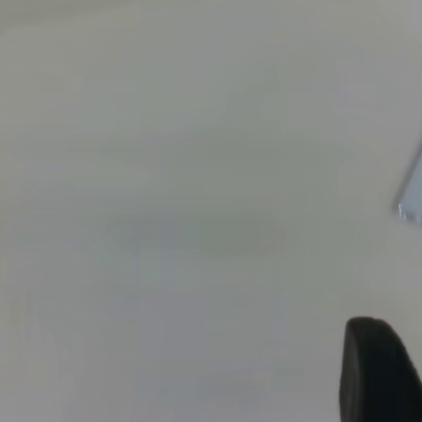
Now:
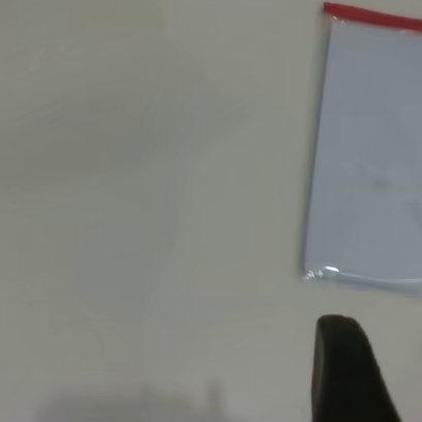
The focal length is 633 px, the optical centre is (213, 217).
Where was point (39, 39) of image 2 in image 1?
out of view
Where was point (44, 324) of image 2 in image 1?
[184, 177]
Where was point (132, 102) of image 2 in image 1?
[293, 54]
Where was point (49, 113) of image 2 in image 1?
[231, 46]
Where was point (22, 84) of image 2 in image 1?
[218, 23]
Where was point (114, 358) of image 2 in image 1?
[227, 215]
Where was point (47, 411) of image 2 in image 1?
[168, 233]
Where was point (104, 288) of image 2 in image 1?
[234, 168]
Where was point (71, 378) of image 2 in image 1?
[192, 218]
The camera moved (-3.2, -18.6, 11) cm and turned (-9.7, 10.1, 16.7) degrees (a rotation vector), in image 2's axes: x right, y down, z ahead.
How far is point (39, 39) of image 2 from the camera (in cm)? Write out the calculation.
In image 1: out of view, so can't triangulate
Estimated depth ≈ 52.7 cm
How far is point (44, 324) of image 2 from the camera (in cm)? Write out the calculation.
In image 1: (184, 177)
Lens distortion: small
Corrected for the turn = (184, 177) rotated by (9.7, -10.1, -16.7) degrees = (42, 93)
Shift in y = 93 - 324 = -231 px
Pixels from centre = 93 - 217 = -124 px
Depth = (focal length * move down - pixels from centre * move ahead) / shift = (633 * (-18.6) - (-124) * 11) / (-231) = (-11773.8 - (-1364)) / (-231) = -10409.8 / (-231) = 45.1 cm
